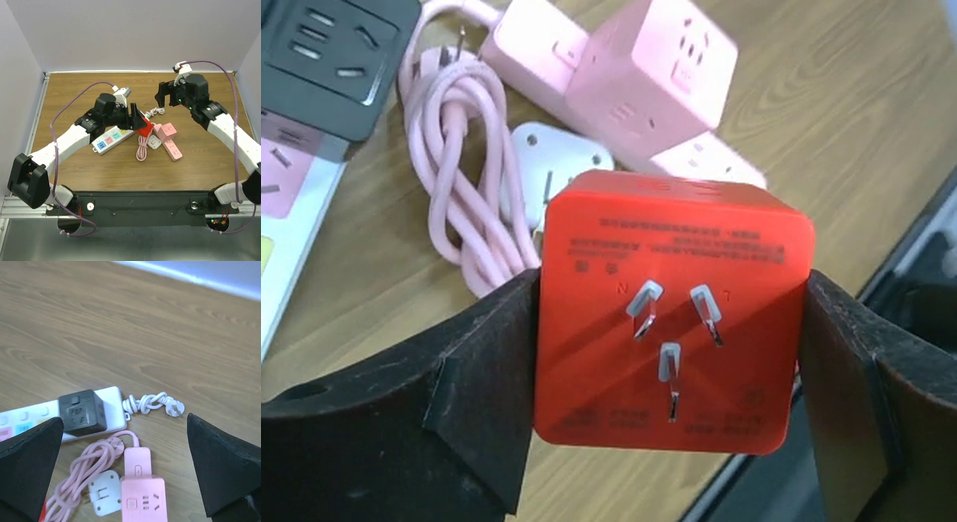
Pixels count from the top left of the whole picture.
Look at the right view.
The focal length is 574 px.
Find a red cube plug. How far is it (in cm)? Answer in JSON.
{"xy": [662, 281], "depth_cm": 12.3}
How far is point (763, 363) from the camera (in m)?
0.129
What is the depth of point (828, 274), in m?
0.482
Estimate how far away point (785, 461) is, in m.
0.436
